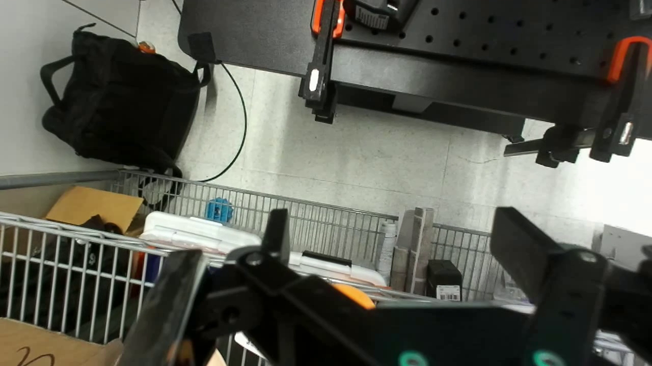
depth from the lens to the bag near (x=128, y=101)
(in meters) Measured from the camera, the bag near (x=128, y=101) is 0.867 meters away.
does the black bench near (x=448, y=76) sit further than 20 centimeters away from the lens yes
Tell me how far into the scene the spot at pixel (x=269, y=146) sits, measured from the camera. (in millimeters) The estimated depth of the spot at pixel (x=269, y=146) from the camera is 1180 millimeters.
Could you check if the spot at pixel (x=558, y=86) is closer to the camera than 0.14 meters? no
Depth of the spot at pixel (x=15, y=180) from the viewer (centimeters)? From the lens, the spot at pixel (x=15, y=180) is about 80.9 centimeters away.
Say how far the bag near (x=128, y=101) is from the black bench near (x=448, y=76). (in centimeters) The real-world distance between the bag near (x=128, y=101) and the black bench near (x=448, y=76) is approximately 77.5 centimeters.
